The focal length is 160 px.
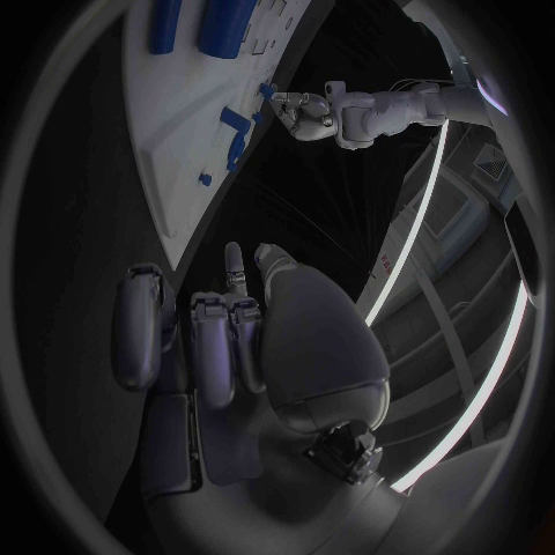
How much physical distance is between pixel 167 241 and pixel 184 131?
11.9cm

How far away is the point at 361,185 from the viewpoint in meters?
0.847

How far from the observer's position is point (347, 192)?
2.759 ft

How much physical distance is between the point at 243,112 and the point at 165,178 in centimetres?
20.1

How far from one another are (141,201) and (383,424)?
278.0cm

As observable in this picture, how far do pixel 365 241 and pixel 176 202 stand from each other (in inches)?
47.58

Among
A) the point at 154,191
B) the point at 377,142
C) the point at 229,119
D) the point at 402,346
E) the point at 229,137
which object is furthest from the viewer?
the point at 402,346

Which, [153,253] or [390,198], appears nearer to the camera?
[153,253]

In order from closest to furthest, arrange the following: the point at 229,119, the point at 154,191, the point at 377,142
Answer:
the point at 154,191, the point at 229,119, the point at 377,142

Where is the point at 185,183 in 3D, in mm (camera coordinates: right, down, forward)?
(-93, -80, 141)

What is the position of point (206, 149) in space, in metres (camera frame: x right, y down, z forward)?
(-0.078, -0.121, 0.152)

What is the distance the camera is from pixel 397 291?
193.5 cm

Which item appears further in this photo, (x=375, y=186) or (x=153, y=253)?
(x=375, y=186)

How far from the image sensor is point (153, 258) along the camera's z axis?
0.538 feet

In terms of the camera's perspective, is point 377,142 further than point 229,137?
Yes

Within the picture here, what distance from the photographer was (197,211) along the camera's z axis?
0.798 feet

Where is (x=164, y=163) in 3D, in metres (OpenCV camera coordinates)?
(-0.083, -0.070, 0.091)

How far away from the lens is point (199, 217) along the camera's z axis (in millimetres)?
277

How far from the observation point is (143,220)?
0.120 meters

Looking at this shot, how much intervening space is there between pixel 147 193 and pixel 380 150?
126.0 cm

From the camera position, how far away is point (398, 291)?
1917 mm

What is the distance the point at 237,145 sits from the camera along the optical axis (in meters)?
0.262

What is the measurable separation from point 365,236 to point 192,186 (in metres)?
1.166
